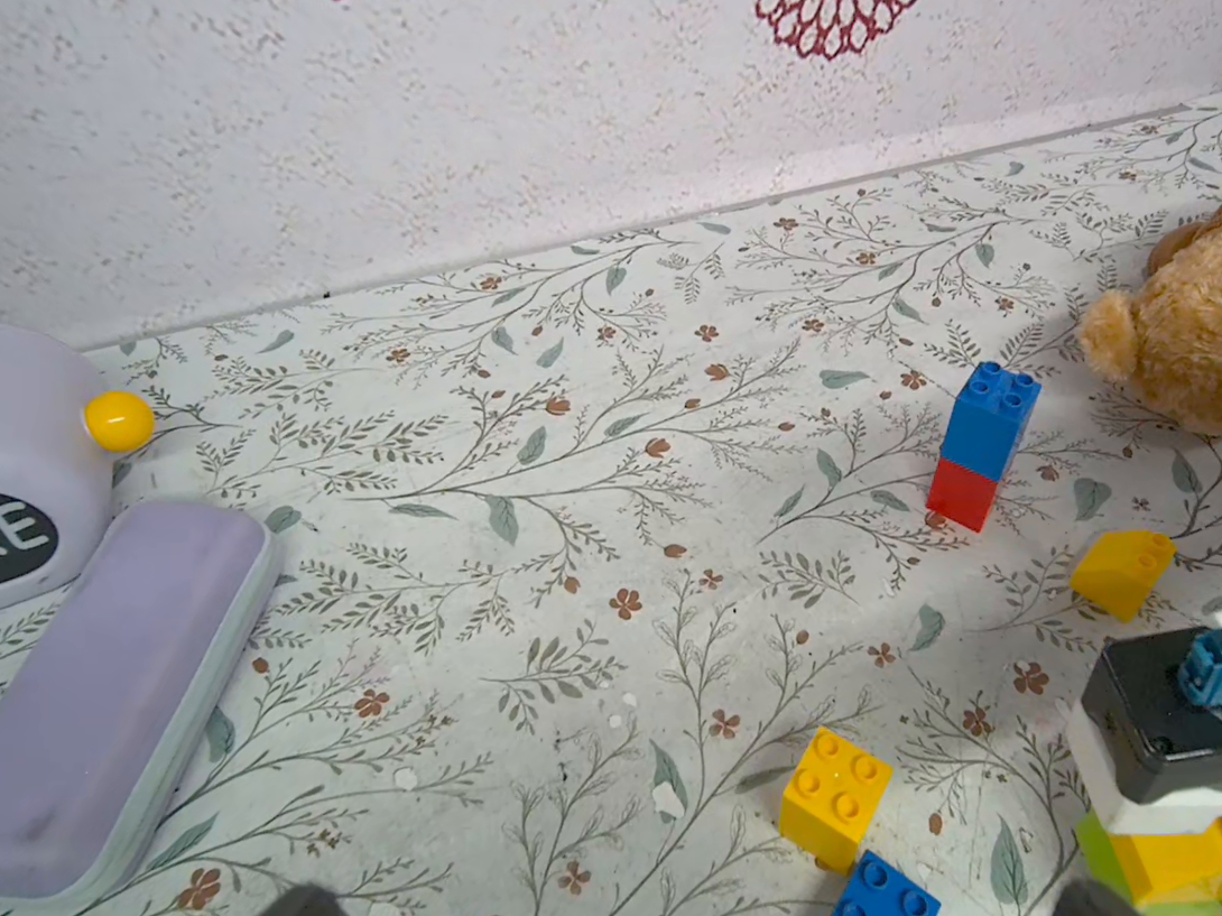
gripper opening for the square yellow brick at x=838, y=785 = 0.031m
